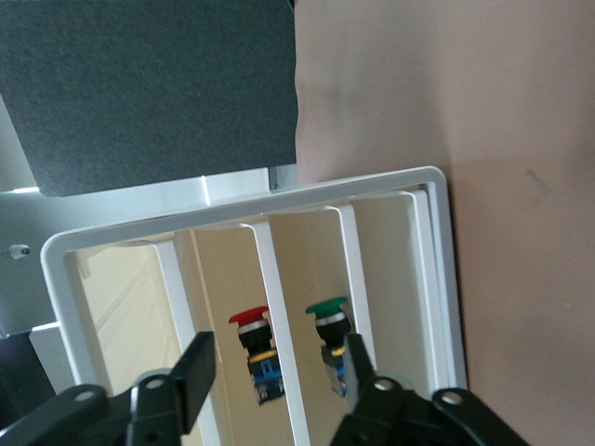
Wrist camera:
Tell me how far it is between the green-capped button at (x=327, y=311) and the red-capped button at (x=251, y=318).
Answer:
Looks like 0.068 m.
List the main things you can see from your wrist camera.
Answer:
divided tray, two push buttons, gripper fingers, dark grey panel
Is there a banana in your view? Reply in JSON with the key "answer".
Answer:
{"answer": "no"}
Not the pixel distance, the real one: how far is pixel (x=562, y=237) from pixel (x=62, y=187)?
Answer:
About 2.873 m, straight-line.
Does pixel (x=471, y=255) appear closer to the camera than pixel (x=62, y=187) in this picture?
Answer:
Yes.
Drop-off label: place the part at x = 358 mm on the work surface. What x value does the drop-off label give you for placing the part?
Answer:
358 mm
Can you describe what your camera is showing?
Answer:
A white divided tray holds a red-capped and a green-capped push button in separate compartments, with my black gripper fingers at the bottom and a dark grey panel above.
